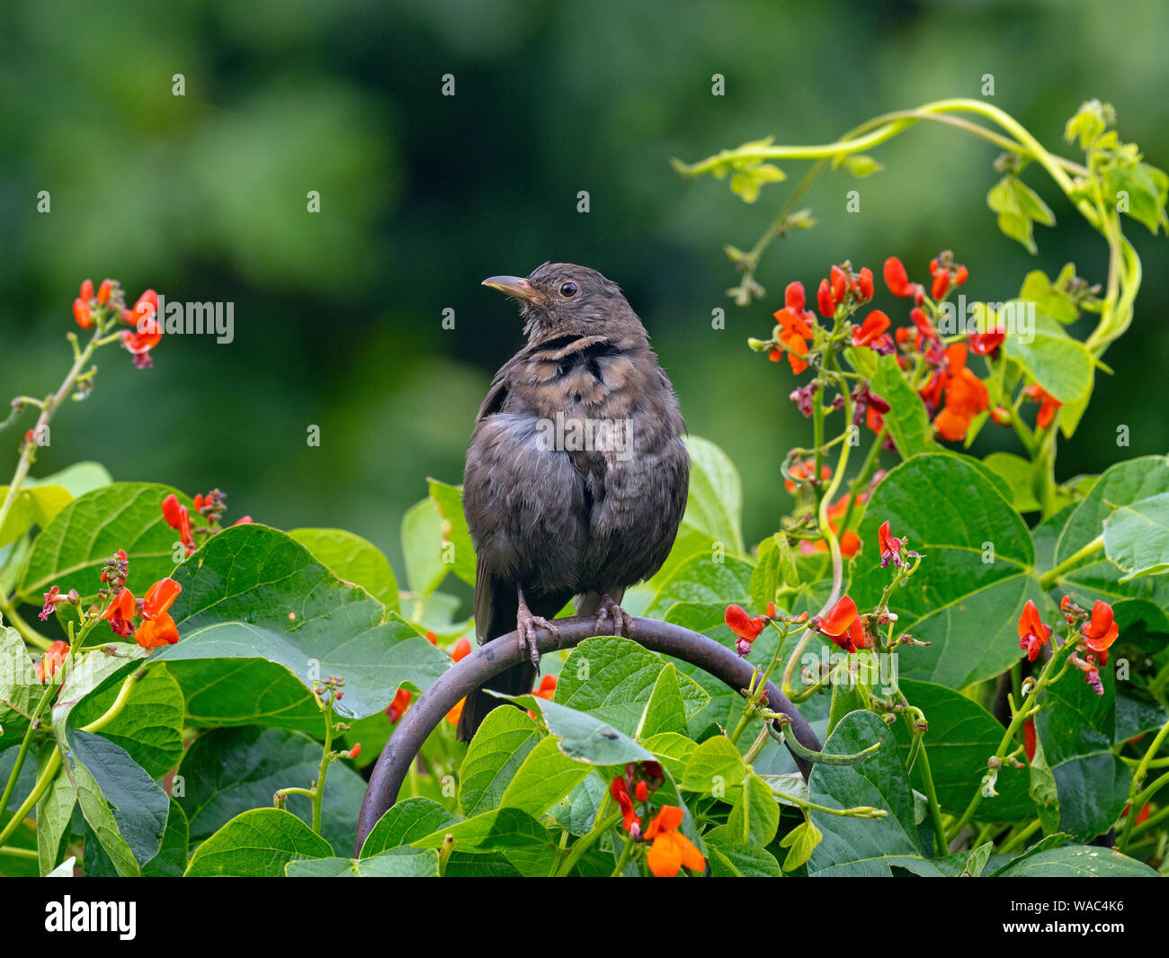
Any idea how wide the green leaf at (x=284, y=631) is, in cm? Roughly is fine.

7 cm

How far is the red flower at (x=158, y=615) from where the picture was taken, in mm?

704 mm

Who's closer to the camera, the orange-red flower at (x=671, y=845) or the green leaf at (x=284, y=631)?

the orange-red flower

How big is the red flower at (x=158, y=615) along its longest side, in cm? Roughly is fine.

3 cm

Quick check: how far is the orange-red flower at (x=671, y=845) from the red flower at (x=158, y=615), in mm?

215 mm

